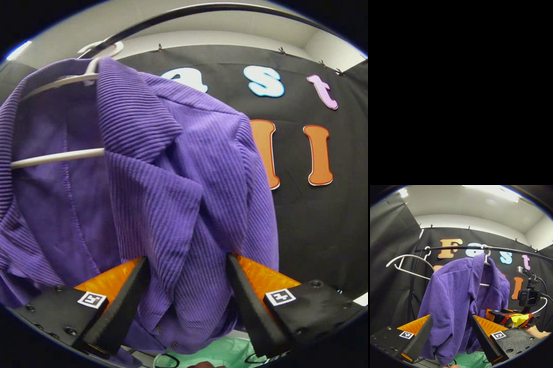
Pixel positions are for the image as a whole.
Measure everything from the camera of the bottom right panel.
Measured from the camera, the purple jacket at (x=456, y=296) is 0.217 m away.
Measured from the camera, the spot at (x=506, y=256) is 0.862 m away.
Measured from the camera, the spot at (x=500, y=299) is 0.281 m away.
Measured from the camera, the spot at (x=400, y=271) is 0.633 m away.
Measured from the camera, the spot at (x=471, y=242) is 0.930 m away.
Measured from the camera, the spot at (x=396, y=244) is 0.511 m away.
